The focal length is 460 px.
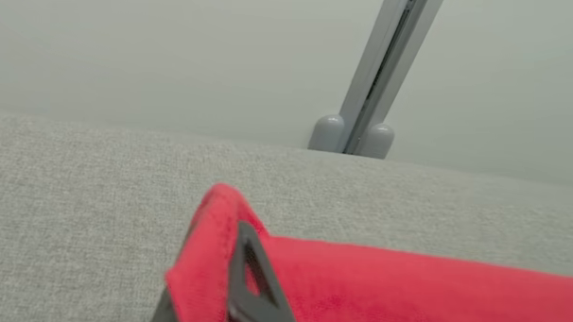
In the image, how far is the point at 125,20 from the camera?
53.7 centimetres

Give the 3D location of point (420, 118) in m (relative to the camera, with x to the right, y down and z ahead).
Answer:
(0.187, -0.059, 0.677)

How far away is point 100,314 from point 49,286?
2.4cm

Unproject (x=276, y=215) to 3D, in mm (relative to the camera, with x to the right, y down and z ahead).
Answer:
(-5, 28, 234)

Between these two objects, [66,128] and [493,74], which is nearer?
[66,128]

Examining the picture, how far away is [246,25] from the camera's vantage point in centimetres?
56.5

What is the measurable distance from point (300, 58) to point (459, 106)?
0.780 feet

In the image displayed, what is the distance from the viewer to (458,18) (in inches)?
23.70

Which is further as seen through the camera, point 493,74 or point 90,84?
point 493,74

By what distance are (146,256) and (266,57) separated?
1.446 ft

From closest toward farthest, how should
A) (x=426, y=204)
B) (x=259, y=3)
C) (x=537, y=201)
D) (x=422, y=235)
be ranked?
(x=422, y=235)
(x=426, y=204)
(x=537, y=201)
(x=259, y=3)

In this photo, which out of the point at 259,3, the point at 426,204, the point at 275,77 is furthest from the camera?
the point at 275,77

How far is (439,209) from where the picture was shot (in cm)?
28.3

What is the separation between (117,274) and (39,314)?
33 millimetres

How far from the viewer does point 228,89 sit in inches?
23.89

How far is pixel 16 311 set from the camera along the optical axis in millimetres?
146

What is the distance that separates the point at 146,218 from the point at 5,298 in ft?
0.229

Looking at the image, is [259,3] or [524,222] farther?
[259,3]

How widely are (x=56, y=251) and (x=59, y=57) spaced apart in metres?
0.448

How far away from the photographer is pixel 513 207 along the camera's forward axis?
0.314 meters

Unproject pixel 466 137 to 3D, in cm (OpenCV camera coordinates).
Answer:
(26.0, -3.3, 70.2)

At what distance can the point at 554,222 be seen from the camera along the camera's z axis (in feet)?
1.012

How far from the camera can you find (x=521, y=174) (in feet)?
2.461
